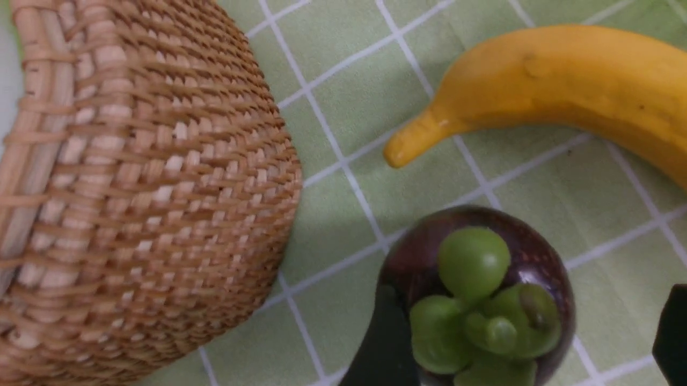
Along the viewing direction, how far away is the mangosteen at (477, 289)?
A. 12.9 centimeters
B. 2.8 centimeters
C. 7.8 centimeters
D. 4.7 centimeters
A
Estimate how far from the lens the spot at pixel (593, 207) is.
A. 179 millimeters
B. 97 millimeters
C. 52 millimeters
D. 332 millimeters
A
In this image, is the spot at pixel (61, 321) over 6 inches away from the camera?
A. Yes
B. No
B
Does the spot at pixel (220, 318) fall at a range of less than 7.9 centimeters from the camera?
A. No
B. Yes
A
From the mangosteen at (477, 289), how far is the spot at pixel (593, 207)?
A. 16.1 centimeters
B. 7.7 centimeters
B
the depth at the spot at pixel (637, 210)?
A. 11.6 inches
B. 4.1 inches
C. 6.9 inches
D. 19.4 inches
C
